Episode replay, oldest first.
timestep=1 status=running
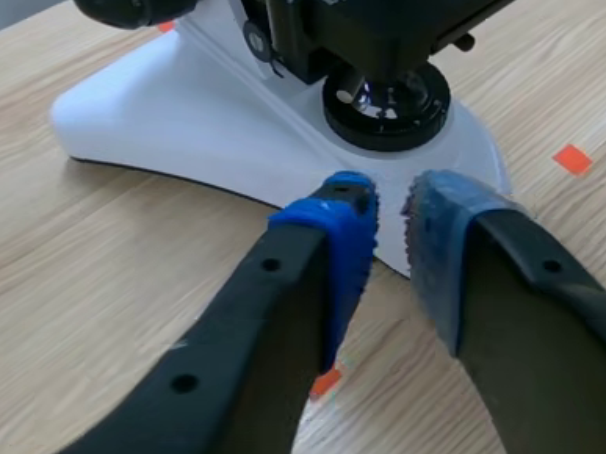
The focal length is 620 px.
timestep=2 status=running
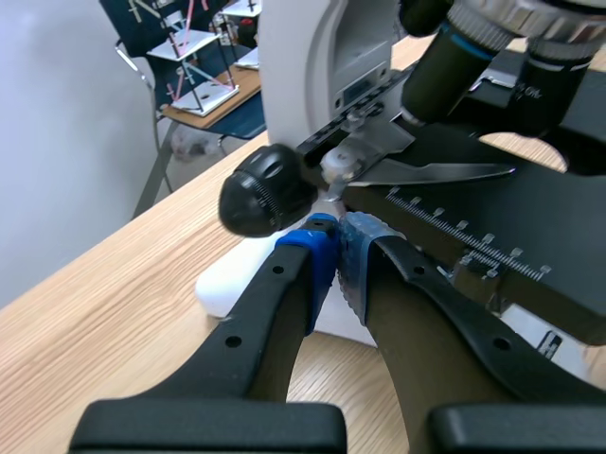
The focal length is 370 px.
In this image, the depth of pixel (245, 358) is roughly 3 in.
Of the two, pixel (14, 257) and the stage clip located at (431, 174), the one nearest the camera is the stage clip located at (431, 174).
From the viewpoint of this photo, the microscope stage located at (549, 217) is 5 in away.
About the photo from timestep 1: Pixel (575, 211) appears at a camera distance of 14 in.
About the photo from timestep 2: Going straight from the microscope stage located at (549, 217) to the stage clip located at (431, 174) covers 2 in.
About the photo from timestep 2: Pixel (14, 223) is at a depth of 41 in.
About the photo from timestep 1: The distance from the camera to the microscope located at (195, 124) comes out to 14 in.
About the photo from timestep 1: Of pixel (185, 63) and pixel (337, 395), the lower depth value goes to pixel (337, 395).
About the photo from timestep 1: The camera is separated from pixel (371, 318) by 13 in.
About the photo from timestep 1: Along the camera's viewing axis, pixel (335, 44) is 8 in out.
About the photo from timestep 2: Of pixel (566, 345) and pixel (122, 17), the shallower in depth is pixel (566, 345).
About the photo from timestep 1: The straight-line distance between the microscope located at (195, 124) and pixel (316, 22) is 6 in.
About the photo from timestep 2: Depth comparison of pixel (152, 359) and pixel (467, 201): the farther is pixel (152, 359).
